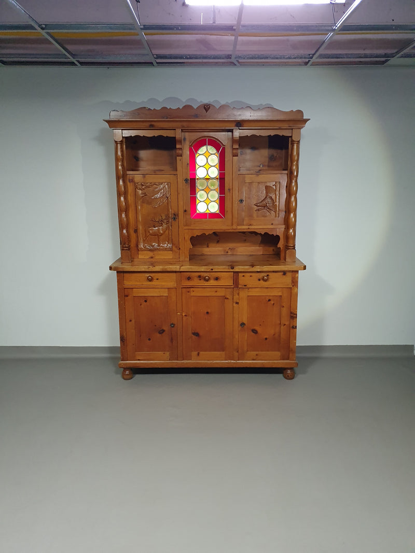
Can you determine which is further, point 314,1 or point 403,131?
point 403,131

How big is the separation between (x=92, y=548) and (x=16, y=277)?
8.80 feet

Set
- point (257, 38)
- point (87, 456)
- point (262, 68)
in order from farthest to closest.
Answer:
point (262, 68) → point (257, 38) → point (87, 456)

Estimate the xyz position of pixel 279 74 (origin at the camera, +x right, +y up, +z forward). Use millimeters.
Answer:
(635, 1789, 3494)

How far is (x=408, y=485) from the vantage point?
2205mm

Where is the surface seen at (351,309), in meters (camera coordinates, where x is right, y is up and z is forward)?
(1.42, -0.32, 3.87)

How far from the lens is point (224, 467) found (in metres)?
2.36

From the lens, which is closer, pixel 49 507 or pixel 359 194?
pixel 49 507

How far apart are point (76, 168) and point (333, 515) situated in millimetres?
3310

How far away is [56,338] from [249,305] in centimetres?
198

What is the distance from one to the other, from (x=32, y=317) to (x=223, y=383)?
6.54ft

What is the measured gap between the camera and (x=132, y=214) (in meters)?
3.37

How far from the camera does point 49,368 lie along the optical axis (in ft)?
12.1

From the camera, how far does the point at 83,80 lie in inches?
138

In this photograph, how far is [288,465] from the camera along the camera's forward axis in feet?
7.77

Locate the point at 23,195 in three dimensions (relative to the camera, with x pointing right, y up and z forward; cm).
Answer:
(-171, 75, 368)

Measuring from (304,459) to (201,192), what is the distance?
7.14 feet

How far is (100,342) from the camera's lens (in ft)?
12.9

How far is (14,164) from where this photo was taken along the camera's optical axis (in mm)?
3629

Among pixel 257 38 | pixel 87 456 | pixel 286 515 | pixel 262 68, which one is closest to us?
pixel 286 515

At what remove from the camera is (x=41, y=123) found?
3.57 metres

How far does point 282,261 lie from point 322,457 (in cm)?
156

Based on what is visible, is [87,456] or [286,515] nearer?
[286,515]
